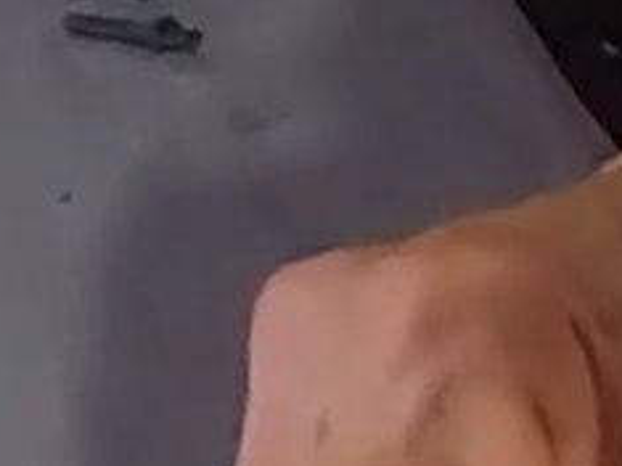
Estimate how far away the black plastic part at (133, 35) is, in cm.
40.7
